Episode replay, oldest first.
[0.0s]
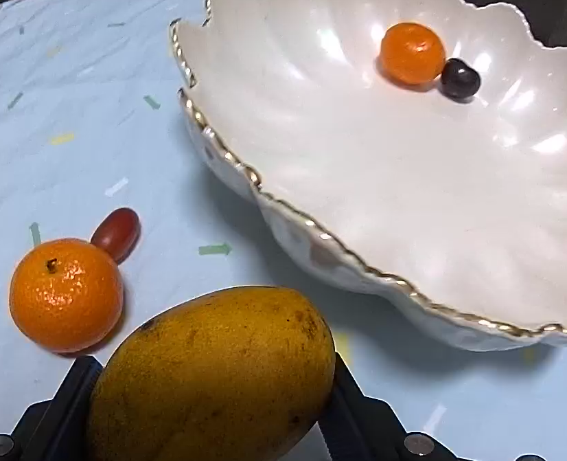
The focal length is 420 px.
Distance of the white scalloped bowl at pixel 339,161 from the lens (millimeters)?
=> 222 mm.
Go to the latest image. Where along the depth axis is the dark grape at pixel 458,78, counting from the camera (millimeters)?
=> 260 mm.
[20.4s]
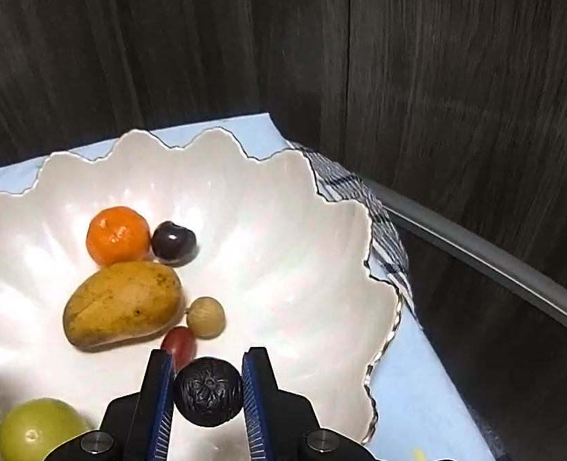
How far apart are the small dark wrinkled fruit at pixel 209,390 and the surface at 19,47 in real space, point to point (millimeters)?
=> 546 mm.
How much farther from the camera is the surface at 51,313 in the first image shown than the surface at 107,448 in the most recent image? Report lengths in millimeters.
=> 65 mm.
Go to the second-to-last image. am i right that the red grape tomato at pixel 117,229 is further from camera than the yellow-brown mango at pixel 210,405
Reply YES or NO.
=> YES.
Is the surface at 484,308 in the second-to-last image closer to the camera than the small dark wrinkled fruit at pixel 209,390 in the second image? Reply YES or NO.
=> NO.
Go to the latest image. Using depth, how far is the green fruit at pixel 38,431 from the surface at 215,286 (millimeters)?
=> 145 mm.
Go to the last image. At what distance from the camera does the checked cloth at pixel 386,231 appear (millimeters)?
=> 317 mm.
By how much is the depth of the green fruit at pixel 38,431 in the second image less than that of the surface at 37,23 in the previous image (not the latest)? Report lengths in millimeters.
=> 148 mm.
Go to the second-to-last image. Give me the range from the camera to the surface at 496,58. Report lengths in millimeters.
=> 269 mm.
